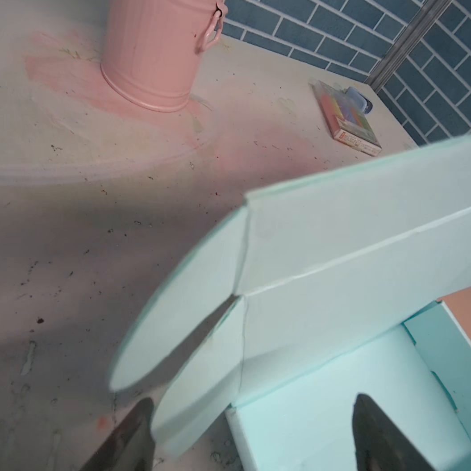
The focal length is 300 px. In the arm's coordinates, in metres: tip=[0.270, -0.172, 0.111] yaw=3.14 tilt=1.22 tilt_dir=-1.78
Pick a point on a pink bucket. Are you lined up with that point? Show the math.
Pink bucket: pixel (167, 10)
Going straight down, the gripper lands at: (200, 433)
Gap right in the image ~ -0.071 m
Gap up in the image ~ 0.274 m
Image right, in the arm's axes = (cos(yaw), sin(yaw)) = (cos(3.14), sin(3.14)) = (-1.000, 0.002)
Image up, in the arm's axes = (-sin(yaw), cos(yaw)) = (-0.002, -1.000)
Move = gap right * image right + gap up * image up = -0.071 * (-1.000, 0.002) + 0.274 * (-0.002, -1.000) = (0.070, -0.274) m
New position = tip + move = (0.270, -0.172) + (0.070, -0.274) = (0.340, -0.446) m
Distance to move = sqrt(0.070**2 + (-0.274)**2) = 0.283 m
Lined up (within 0.02 m)? 0.283 >= 0.02, so no
